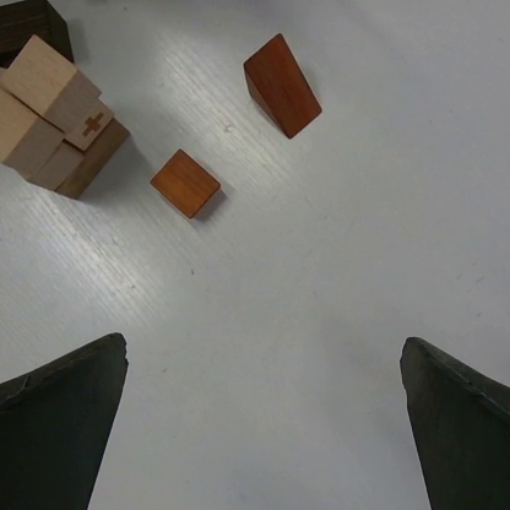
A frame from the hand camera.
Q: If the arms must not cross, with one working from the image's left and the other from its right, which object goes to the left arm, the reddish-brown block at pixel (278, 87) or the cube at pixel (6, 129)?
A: the cube
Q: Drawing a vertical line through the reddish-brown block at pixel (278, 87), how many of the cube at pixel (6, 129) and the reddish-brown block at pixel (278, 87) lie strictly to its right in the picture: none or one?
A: none
